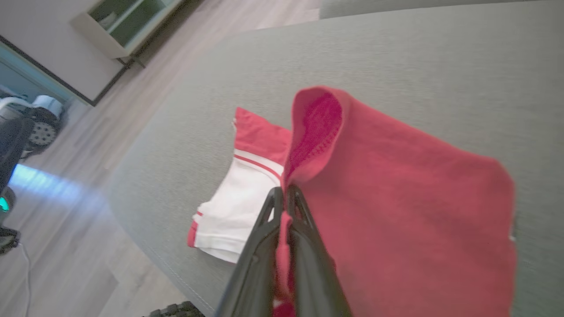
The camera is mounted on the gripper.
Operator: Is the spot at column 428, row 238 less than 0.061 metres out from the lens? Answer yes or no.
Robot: No
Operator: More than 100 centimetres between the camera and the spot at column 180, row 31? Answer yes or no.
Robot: Yes
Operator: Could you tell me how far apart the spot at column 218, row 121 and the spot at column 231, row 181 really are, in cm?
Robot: 13.5
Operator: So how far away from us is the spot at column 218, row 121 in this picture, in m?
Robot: 0.351
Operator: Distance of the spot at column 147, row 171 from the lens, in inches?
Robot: 15.4
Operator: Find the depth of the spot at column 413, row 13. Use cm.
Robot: 29.1
